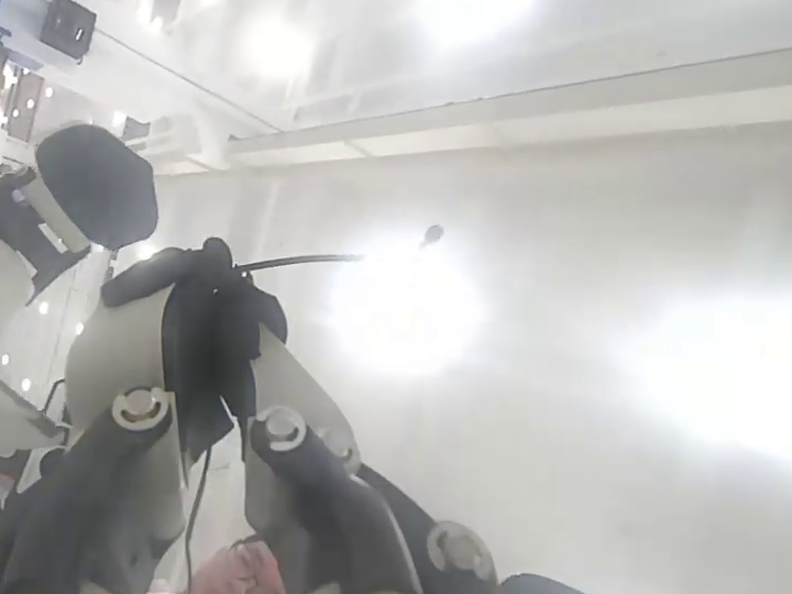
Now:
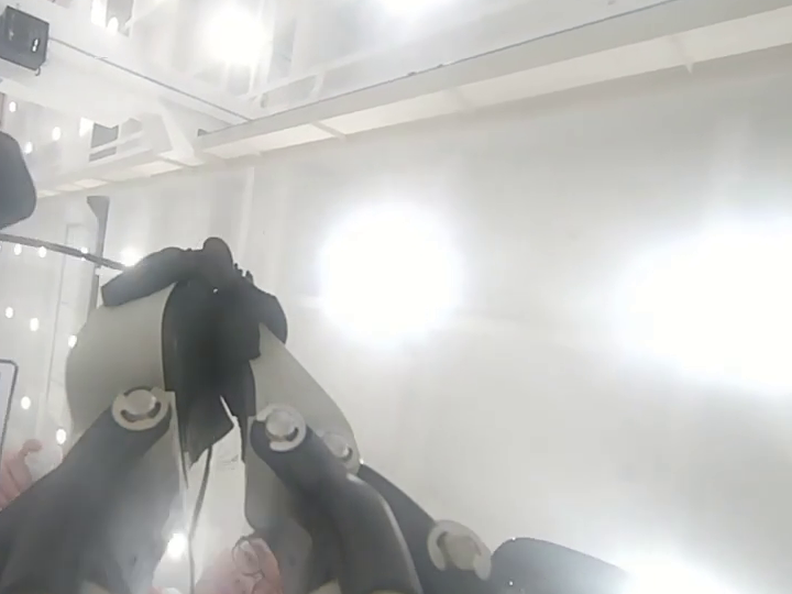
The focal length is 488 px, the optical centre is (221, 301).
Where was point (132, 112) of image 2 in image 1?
[166, 110]
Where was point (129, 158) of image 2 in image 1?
[157, 155]
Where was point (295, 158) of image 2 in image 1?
[323, 174]
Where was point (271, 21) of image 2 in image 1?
[314, 36]
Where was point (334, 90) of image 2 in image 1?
[370, 111]
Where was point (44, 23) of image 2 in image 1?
[92, 14]
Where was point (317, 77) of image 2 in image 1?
[354, 96]
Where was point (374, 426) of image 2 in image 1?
[371, 450]
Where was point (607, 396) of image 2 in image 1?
[612, 449]
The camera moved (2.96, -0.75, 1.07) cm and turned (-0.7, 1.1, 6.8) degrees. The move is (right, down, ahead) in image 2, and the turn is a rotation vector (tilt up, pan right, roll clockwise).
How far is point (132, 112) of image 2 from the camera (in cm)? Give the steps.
In image 1: (166, 110)
Lens distortion: small
With the camera's turn undone = (166, 110) rotated by (0.7, -1.1, -6.8) degrees = (133, 111)
Disparity in x = 133 - 132 = 1 px, too small to triangulate
Depth ≈ 560.1 cm
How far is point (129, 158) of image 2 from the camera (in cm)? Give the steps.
In image 1: (157, 155)
Lens distortion: small
With the camera's turn undone = (157, 155) rotated by (0.7, -1.1, -6.8) degrees = (130, 157)
Disparity in x = 130 - 129 = 1 px, too small to triangulate
Depth ≈ 584.9 cm
